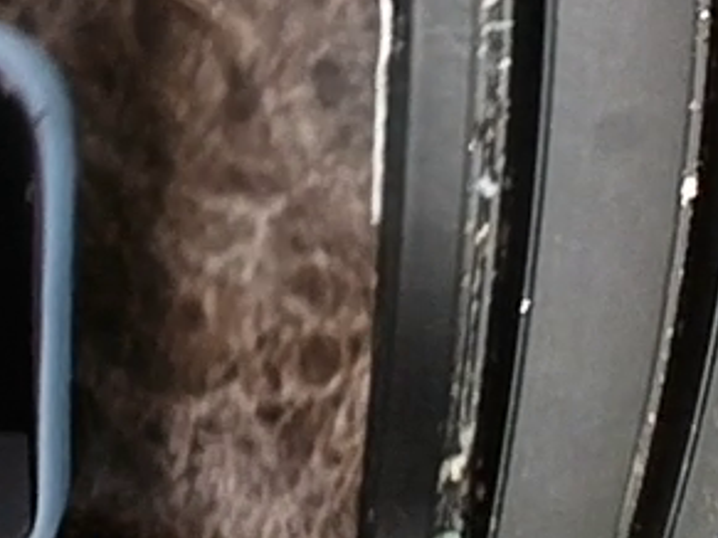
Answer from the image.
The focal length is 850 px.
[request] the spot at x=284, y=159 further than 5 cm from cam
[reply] yes
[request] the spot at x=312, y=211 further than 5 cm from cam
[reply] yes
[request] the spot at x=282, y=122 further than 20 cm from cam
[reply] no
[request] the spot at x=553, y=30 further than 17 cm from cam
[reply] no
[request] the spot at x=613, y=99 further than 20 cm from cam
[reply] no
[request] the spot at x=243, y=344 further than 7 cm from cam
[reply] yes
